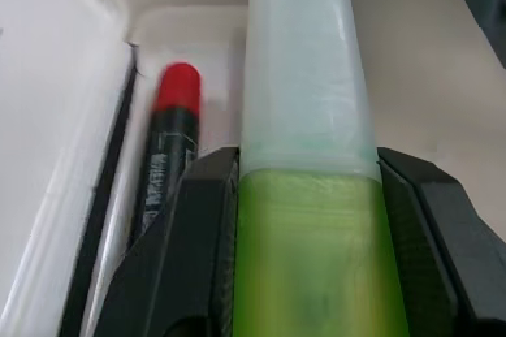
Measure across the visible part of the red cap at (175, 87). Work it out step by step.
Physical size ~ 1.6 cm
Endpoints: (160, 85), (200, 91)
Size in pixels = sqrt((200 - 160)**2 + (91 - 85)**2) = 40 px
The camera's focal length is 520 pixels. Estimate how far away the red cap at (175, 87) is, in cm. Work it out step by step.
Distance from the camera = focal length * physical size / size in pixels = 520 * 1.6 / 40 = 20.8 cm
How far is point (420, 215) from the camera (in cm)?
7.3
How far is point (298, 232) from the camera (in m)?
0.081
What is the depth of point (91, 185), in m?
0.178
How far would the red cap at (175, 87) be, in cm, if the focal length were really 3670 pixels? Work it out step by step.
Distance from the camera = focal length * physical size / size in pixels = 3670 * 1.6 / 40 = 146.8 cm
